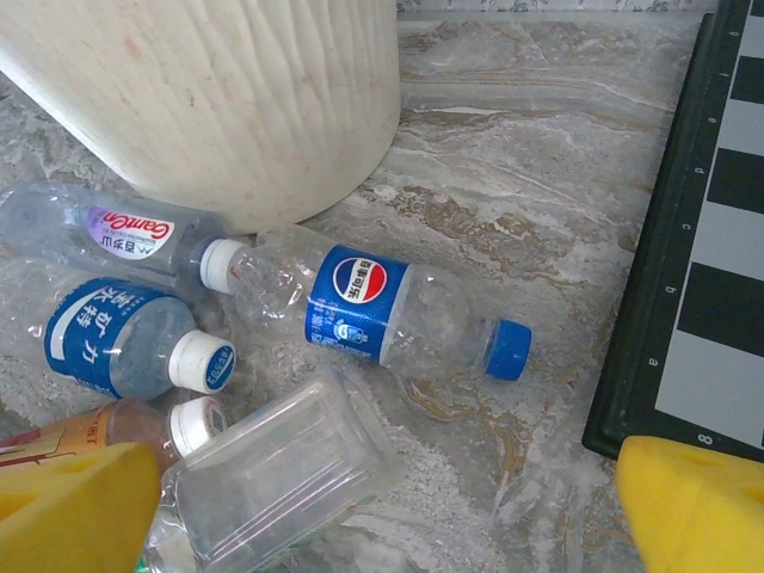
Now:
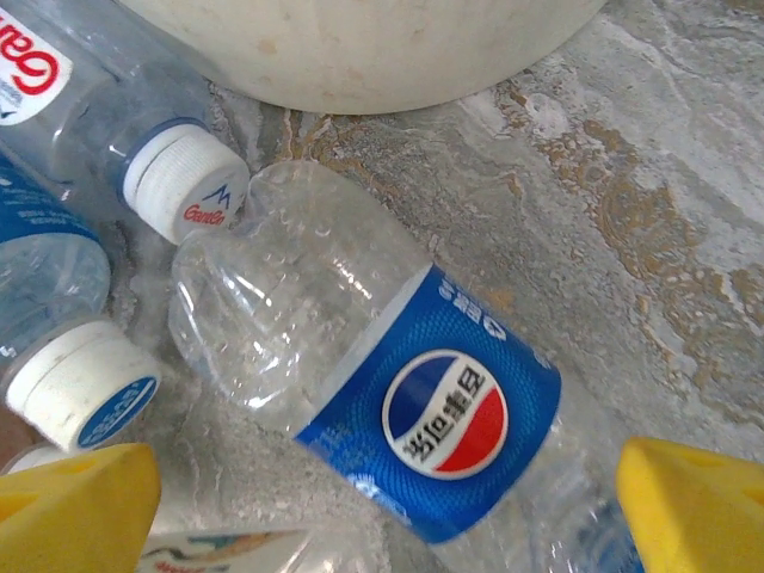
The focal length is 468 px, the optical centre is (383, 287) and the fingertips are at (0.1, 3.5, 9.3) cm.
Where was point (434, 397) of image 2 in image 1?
[352, 272]
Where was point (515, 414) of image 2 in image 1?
[388, 271]
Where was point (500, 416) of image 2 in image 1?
[382, 271]
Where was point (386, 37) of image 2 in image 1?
[294, 174]
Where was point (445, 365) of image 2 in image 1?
[353, 262]
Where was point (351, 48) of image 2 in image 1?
[282, 183]
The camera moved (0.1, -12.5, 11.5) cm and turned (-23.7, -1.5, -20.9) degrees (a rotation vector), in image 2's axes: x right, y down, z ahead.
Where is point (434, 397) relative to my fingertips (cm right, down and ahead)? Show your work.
Same point in image 1: (352, 272)
Lens distortion: small
Without the rotation = (352, 272) rotated by (23.7, 1.5, 20.9) degrees = (408, 59)
Shift in y = 59 − 397 = -338 px
Pixels from centre = 59 − 287 = -228 px
Depth = (focal length × move down − pixels from centre × move ahead) / shift = (468 × (-12.5) − (-228) × 11.5) / (-338) = (-5850 − (-2622)) / (-338) = -3228 / (-338) = 9.6 cm
Right of the camera = (x − centre x) × depth / focal length = (434 − 383) × 9.6 / 468 = 1.0 cm
Down from the camera = (y − centre y) × depth / focal length = (397 − 287) × 9.6 / 468 = 2.3 cm
From the fingertips = (right, down, depth) − fingertips = (1.0, 2.3, 9.6) − (0.1, 3.5, 9.3) = (0.9, -1.2, 0.3) cm
Between the fingers? maybe
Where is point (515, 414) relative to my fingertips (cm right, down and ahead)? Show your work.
Same point in image 1: (388, 271)
Lens distortion: small
Without the rotation = (388, 271) rotated by (23.7, 1.5, 20.9) degrees = (445, 73)
Shift in y = 73 − 414 = -341 px
Pixels from centre = 73 − 287 = -214 px
Depth = (focal length × move down − pixels from centre × move ahead) / shift = (468 × (-12.5) − (-214) × 11.5) / (-341) = (-5850 − (-2461)) / (-341) = -3389 / (-341) = 9.9 cm
Right of the camera = (x − centre x) × depth / focal length = (515 − 383) × 9.9 / 468 = 2.8 cm
Down from the camera = (y − centre y) × depth / focal length = (414 − 287) × 9.9 / 468 = 2.7 cm
From the fingertips = (right, down, depth) − fingertips = (2.8, 2.7, 9.9) − (0.1, 3.5, 9.3) = (2.7, -0.8, 0.6) cm
Between the fingers? maybe
